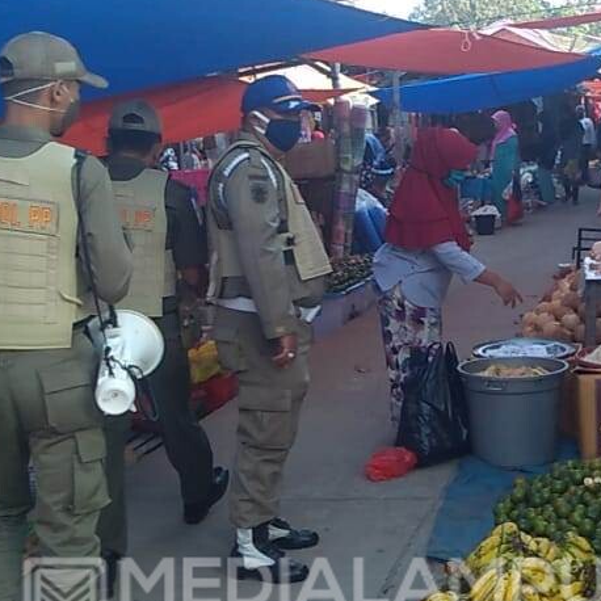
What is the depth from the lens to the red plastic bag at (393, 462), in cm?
621.5
